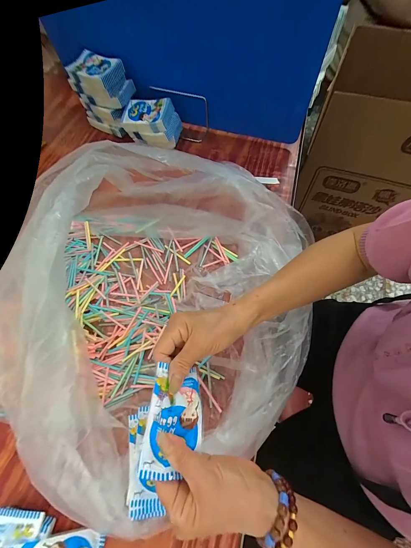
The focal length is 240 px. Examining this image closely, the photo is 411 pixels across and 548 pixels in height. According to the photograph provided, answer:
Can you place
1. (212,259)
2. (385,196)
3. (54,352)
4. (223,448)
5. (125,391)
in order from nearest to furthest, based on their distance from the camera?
(54,352)
(223,448)
(125,391)
(212,259)
(385,196)

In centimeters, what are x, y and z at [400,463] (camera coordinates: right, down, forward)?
(19.3, 18.7, 23.5)

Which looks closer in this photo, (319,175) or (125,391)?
(125,391)

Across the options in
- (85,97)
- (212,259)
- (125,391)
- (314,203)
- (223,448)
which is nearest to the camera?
(223,448)

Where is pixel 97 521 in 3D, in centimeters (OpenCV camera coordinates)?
(-12.7, 29.1, 27.9)

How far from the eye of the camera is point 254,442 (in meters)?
0.311

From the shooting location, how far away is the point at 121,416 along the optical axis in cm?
34.0

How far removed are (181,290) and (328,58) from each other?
0.614 m

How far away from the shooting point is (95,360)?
364 mm

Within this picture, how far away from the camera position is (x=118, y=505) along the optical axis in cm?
29.4

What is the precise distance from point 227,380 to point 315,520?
16.8cm

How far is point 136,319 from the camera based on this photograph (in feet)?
1.304

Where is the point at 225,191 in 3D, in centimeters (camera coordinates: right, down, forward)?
(3.5, -14.2, 40.8)

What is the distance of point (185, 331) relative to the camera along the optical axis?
0.882 feet

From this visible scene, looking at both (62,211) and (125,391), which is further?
(125,391)

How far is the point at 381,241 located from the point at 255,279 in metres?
0.169

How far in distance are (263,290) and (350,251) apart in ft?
0.449

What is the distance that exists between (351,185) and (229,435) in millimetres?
785

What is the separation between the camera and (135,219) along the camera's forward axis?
477 mm

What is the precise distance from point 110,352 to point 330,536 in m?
0.333

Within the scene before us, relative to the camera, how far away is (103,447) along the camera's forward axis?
303 mm

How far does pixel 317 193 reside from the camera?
0.832 metres
